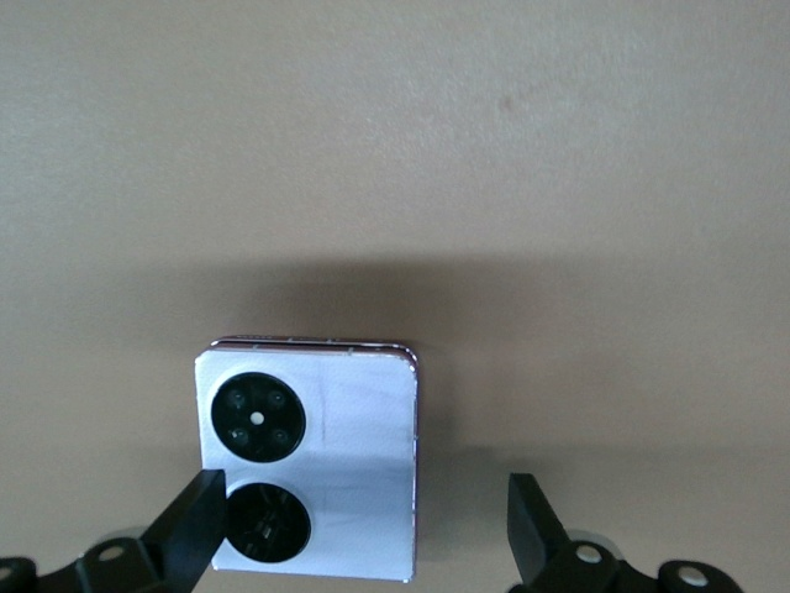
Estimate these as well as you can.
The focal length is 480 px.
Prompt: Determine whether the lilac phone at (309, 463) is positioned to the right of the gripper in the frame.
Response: nope

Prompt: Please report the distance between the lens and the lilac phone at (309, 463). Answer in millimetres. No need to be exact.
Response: The depth is 151 mm.

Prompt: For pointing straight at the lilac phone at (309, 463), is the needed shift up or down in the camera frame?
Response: Needs to go up.

